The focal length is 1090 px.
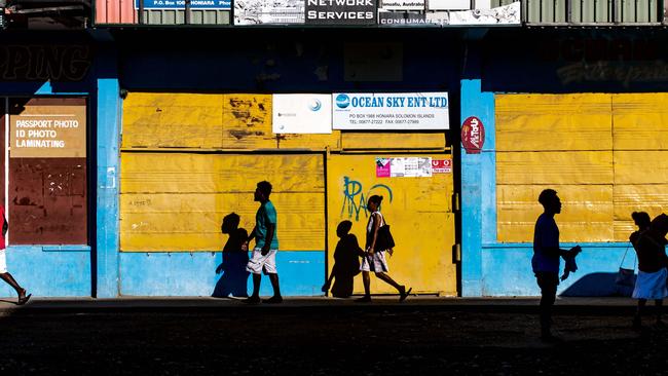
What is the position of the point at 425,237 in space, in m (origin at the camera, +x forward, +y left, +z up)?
(17.59, -1.49, -0.81)

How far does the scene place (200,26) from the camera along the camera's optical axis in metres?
16.5

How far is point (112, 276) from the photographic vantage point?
56.9 ft

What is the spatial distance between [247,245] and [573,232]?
17.6 feet

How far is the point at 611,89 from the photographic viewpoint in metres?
17.7

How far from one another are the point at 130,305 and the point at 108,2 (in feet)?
15.1

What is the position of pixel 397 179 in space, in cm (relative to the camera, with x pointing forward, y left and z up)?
(1761, -102, 14)

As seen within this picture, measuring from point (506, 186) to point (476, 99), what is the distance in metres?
1.50

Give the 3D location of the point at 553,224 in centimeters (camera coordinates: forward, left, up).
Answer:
(1210, -244, -41)

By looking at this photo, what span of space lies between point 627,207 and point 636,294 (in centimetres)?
477

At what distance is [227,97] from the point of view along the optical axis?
17.6 m

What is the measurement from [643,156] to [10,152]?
33.7ft

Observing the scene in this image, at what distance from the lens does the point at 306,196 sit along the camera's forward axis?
57.8 ft

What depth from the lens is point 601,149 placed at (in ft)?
58.0

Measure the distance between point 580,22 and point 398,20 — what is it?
2780mm

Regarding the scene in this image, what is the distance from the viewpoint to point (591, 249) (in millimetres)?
17562

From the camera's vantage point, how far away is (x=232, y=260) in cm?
1756

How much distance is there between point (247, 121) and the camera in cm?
1761
